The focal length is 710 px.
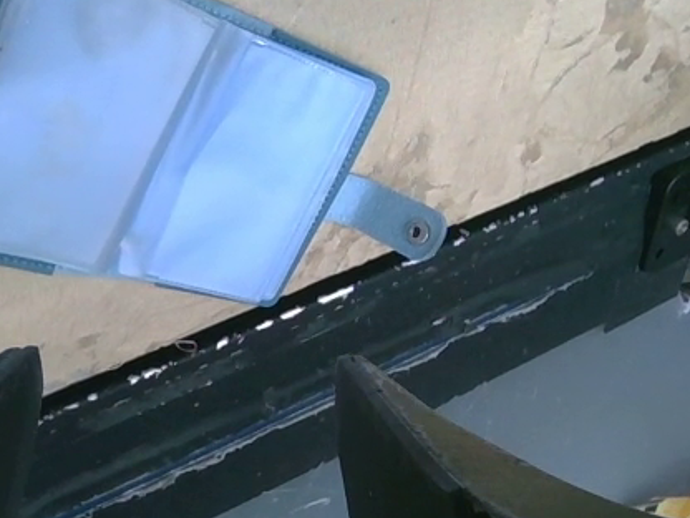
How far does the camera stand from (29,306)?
0.789 feet

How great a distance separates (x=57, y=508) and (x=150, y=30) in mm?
211

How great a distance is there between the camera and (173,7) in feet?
0.663

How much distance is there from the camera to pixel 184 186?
0.239 meters

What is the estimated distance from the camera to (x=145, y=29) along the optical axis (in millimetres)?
199

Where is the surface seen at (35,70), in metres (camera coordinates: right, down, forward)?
(-0.086, -0.053, 0.187)

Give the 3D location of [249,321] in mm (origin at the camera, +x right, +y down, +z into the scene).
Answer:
(-42, 27, 308)

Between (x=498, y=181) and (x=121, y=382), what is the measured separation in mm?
197

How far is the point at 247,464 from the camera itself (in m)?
0.350

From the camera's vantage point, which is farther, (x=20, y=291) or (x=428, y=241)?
(x=428, y=241)

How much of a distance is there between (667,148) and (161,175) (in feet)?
0.977

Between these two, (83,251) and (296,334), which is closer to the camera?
(83,251)

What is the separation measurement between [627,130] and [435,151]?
12.9 centimetres

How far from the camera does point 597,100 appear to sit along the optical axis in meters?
0.363

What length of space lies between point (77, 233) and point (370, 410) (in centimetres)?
14.4

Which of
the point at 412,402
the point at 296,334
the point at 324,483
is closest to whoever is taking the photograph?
the point at 412,402

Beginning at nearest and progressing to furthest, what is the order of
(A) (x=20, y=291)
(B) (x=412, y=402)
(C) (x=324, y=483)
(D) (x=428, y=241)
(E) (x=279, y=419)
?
(B) (x=412, y=402), (A) (x=20, y=291), (D) (x=428, y=241), (E) (x=279, y=419), (C) (x=324, y=483)

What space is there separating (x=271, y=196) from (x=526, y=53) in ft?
0.440

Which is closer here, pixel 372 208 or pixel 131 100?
pixel 131 100

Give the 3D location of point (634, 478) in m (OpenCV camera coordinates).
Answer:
(0.243, 0.189, 0.663)

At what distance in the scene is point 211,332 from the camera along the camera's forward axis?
30.0 cm

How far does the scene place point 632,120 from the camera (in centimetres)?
38.9

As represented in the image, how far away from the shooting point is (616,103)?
1.224 feet
